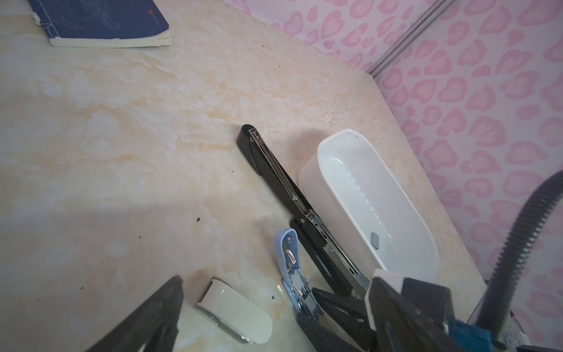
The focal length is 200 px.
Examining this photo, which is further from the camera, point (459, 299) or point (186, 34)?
point (459, 299)

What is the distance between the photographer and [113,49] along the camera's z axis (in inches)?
9.70

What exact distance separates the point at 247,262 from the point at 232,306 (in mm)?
57

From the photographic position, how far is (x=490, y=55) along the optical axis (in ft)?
1.790

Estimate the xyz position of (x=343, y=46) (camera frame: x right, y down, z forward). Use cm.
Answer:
(23.0, -40.2, 65.3)

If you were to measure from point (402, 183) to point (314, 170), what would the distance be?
0.365 m

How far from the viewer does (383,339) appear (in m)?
0.083

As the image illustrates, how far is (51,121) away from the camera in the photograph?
0.601 feet

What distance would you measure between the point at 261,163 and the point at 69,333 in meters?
0.216

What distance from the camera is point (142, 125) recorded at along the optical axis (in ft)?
0.738

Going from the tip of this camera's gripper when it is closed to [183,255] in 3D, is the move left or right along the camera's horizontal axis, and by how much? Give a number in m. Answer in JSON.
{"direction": "left", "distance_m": 0.088}

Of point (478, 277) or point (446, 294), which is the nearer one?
point (446, 294)

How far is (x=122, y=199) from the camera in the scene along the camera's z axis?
0.611 ft

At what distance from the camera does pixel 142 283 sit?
16.9 cm

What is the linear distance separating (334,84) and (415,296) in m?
0.525

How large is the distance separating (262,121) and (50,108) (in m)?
0.242

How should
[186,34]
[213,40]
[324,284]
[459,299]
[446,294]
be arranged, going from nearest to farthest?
[446,294] → [324,284] → [186,34] → [213,40] → [459,299]

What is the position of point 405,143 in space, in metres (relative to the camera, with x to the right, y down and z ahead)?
(0.431, -0.100, 0.643)

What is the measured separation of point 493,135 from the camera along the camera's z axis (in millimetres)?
544

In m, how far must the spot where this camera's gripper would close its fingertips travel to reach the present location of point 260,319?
0.099

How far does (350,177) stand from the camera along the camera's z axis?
386 millimetres

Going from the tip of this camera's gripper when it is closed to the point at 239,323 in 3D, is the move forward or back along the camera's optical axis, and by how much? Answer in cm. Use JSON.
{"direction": "forward", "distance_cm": 6.7}

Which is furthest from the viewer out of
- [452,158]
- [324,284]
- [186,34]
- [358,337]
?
[452,158]

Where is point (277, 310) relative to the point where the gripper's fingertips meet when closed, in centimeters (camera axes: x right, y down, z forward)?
(0.5, 8.8, 12.3)

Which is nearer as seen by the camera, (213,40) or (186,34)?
(186,34)

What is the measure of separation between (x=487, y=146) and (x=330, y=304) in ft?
2.177

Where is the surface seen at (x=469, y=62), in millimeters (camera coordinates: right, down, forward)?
(574, -312, 578)
